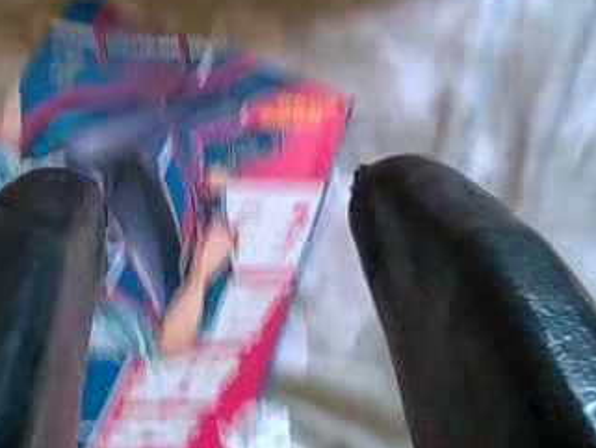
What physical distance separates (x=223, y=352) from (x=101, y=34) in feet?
0.519

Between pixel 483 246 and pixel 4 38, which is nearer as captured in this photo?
pixel 483 246

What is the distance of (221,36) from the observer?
36.6cm

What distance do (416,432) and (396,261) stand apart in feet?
0.063

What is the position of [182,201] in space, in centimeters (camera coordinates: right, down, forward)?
(-5.0, -1.0, 31.7)

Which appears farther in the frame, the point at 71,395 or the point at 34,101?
the point at 34,101

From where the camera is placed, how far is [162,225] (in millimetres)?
310

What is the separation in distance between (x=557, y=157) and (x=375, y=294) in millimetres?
299

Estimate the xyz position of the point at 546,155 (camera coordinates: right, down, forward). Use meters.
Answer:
(0.120, -0.034, 0.376)

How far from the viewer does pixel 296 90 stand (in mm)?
352

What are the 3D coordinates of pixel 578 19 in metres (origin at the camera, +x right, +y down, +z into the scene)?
(0.153, -0.113, 0.416)

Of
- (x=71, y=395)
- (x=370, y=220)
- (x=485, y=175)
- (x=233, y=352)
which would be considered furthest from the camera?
(x=485, y=175)

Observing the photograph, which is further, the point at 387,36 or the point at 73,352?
the point at 387,36

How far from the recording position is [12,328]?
2.40 inches

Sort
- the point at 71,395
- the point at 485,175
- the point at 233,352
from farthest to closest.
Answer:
the point at 485,175, the point at 233,352, the point at 71,395

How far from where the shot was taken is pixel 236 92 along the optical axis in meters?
0.345

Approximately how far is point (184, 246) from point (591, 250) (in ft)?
0.613

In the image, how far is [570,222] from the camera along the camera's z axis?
363 mm

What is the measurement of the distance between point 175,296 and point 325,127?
4.20 inches

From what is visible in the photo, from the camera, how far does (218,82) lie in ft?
1.132

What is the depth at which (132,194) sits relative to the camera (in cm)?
31.3

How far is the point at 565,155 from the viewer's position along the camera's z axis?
378 millimetres

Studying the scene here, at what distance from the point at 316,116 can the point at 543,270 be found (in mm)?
283
